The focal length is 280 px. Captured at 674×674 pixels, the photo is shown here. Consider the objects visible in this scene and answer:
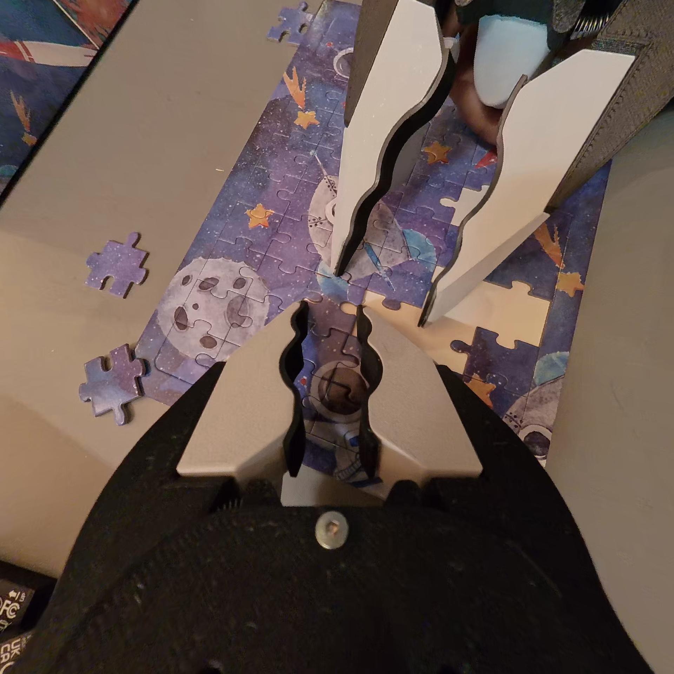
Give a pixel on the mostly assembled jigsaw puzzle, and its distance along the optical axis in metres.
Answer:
[255,233], 0.168 metres

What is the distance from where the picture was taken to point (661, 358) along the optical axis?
0.142m

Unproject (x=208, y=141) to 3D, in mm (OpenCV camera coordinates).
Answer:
(-84, -128, 185)

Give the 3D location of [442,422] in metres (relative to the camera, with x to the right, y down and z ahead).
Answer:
(0.028, 0.023, 0.075)

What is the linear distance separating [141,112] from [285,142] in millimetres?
105

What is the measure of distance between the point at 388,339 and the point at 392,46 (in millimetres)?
104

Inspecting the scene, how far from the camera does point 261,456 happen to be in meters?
0.066

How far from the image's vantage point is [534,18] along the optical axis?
93 mm

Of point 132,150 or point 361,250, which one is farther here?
point 132,150

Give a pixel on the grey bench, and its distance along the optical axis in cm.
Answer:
(153, 138), 18.8 cm

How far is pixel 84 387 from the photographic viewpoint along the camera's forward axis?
0.152m

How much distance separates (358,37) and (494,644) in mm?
166

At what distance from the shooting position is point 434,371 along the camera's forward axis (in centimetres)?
9.3

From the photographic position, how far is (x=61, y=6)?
185mm

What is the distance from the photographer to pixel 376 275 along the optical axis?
0.520ft

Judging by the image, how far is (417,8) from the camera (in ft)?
0.310

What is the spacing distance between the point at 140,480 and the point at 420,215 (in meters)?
0.172

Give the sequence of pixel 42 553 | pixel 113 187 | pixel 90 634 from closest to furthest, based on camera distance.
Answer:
pixel 90 634, pixel 42 553, pixel 113 187

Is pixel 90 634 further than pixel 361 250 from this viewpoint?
No
